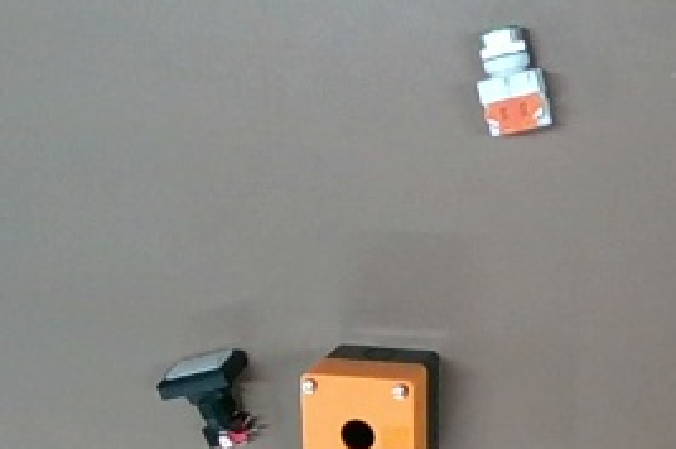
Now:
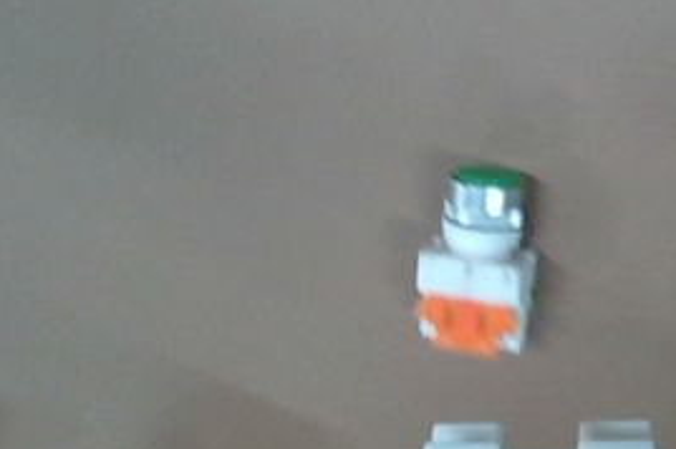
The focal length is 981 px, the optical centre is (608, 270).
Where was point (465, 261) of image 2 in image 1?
[502, 76]
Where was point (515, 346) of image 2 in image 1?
[547, 120]
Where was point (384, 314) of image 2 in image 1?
[469, 143]
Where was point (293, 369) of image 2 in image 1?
[426, 203]
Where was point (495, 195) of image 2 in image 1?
[505, 33]
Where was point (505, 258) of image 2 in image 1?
[524, 67]
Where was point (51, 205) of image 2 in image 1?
[256, 158]
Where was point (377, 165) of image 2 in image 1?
[436, 56]
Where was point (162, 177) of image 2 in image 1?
[316, 114]
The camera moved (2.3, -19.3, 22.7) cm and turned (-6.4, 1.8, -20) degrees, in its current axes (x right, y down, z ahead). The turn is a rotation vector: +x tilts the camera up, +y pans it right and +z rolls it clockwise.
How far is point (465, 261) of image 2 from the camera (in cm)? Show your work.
In image 1: (502, 76)
Lens distortion: small
Corrected for the turn = (502, 76) rotated by (6.4, -1.8, 20) degrees = (562, -71)
Parallax in y = -71 - 261 = -332 px
Pixels from centre = -71 - 270 = -341 px
Depth = (focal length × move down - pixels from centre × move ahead) / parallax = (981 × (-19.3) - (-341) × 22.7) / (-332) = (-18933.3 - (-7740.7)) / (-332) = -11192.6 / (-332) = 33.7 cm
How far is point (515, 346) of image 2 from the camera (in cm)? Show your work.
In image 1: (547, 120)
Lens distortion: small
Corrected for the turn = (547, 120) rotated by (6.4, -1.8, 20) degrees = (590, -10)
Parallax in y = -10 - 346 = -356 px
Pixels from centre = -10 - 270 = -280 px
Depth = (focal length × move down - pixels from centre × move ahead) / parallax = (981 × (-19.3) - (-280) × 22.7) / (-356) = (-18933.3 - (-6356)) / (-356) = -12577.3 / (-356) = 35.3 cm
